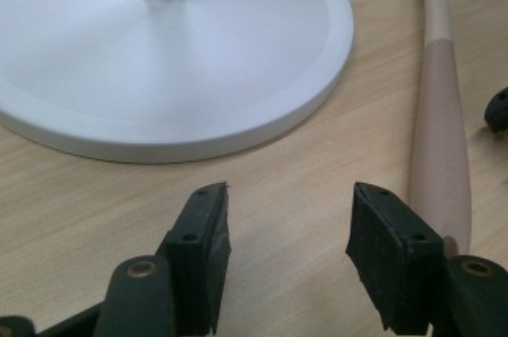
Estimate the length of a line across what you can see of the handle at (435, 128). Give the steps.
Physical size ≈ 2.3 cm
Edges: (414, 128), (464, 128)
Size in pixels = 464 - 414 = 50 px
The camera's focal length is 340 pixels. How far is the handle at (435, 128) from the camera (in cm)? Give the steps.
Depth = focal length · physical size / size in pixels = 340 · 2.3 / 50 = 15.6 cm
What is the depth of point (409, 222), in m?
0.076
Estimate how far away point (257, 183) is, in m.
0.143
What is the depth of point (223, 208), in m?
0.092
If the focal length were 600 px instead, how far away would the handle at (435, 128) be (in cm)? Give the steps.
Depth = focal length · physical size / size in pixels = 600 · 2.3 / 50 = 27.6 cm
